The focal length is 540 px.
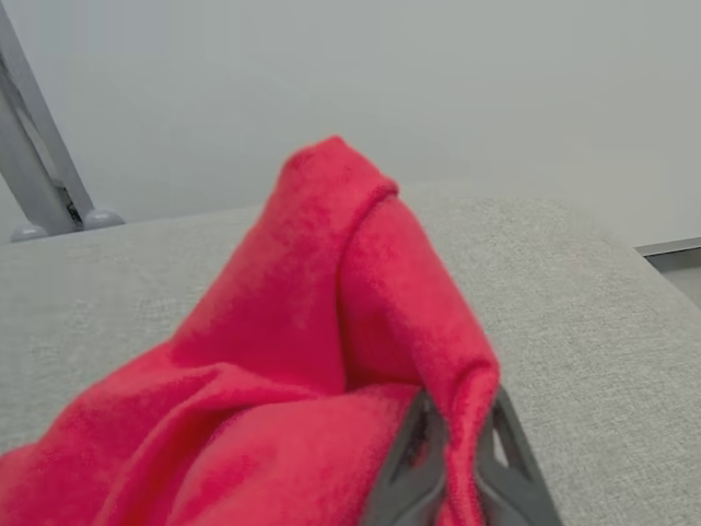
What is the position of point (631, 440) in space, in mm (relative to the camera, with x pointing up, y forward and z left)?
(-63, 175, -99)

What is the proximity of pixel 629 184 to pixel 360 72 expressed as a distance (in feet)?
1.355

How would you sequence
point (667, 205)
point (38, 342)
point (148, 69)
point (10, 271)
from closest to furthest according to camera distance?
point (38, 342), point (10, 271), point (148, 69), point (667, 205)

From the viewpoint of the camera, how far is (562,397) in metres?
0.194

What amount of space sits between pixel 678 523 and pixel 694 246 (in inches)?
32.68

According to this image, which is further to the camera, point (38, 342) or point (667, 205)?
point (667, 205)

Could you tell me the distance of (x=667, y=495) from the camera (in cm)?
15.8

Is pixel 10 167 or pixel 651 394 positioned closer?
pixel 651 394

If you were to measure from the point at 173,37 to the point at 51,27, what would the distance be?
0.097m

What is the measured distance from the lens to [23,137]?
22.67 inches

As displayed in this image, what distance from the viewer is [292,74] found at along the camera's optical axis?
1.879 feet

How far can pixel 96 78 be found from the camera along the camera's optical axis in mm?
553

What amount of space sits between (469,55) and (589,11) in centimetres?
14.2

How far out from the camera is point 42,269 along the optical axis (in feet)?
1.031

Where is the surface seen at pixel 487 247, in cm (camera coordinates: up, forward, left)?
(0.9, 29.5, -7.6)

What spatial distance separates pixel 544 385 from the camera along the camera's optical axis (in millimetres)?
200

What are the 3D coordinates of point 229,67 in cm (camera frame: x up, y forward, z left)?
(18.7, 56.1, 11.4)

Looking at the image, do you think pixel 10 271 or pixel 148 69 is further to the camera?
pixel 148 69

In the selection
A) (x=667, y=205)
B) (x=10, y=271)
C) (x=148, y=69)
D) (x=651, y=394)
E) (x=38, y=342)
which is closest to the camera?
(x=651, y=394)

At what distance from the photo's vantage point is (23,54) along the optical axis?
0.533 m

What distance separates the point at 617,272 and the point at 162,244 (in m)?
0.249

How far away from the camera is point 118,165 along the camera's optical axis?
606 mm

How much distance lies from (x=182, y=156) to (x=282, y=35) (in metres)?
0.165
